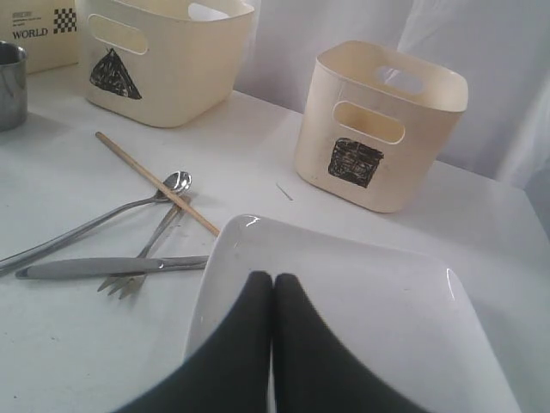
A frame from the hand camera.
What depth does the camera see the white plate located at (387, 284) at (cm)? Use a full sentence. In camera coordinates, the white plate located at (387, 284) has a depth of 39.5 centimetres.
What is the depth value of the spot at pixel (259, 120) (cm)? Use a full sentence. The distance between the lens and the spot at pixel (259, 120) is 66.3 centimetres.
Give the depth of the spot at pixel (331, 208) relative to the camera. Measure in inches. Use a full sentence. The spot at pixel (331, 208) appears at a camera distance of 19.4 inches.
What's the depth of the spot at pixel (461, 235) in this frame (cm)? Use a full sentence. The z-distance from the camera to the spot at pixel (461, 235) is 51.0 centimetres.
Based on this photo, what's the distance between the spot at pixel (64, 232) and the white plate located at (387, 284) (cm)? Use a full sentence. The distance of the spot at pixel (64, 232) from the white plate located at (387, 284) is about 29.0 centimetres.
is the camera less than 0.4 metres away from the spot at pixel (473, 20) no
